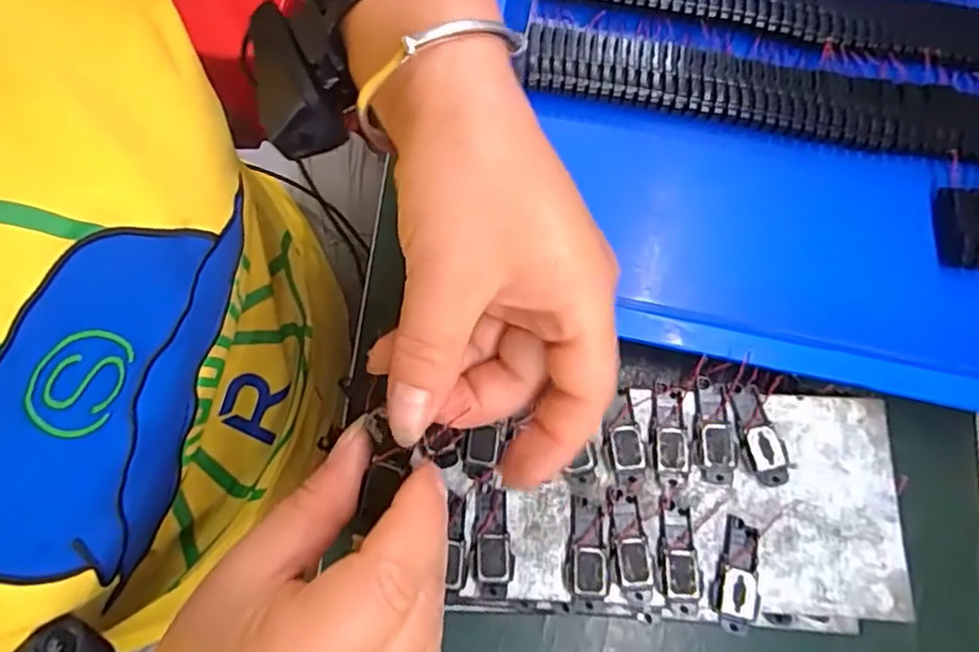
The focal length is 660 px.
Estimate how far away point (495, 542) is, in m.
0.25
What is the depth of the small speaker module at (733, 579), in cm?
24.6
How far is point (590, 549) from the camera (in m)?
0.25
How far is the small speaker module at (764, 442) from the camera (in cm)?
26.1
